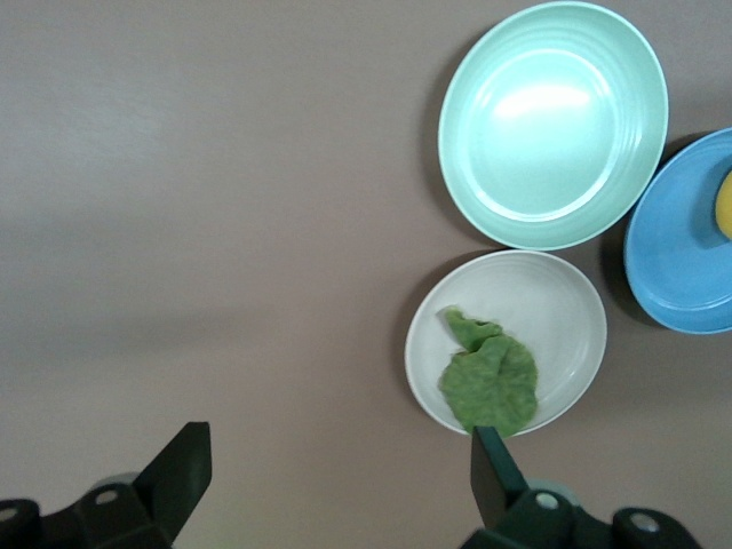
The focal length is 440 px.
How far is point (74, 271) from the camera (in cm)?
39.1
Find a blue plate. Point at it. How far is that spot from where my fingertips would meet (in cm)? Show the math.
Where the fingertips would meet: at (341, 447), depth ≈ 16.4 cm
Blue plate: at (677, 248), depth ≈ 43.1 cm
Ahead = object depth - fingertip depth = 43.1 - 16.4 = 26.7 cm
Right of the fingertips ≈ 31.3 cm
Down from the fingertips ≈ -9.2 cm
Total distance = √(ahead² + right² + down²) = √(26.7² + 31.3² + (-9.2)²) = 42.2 cm
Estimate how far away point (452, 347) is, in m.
0.442
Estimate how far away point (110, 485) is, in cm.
11.4
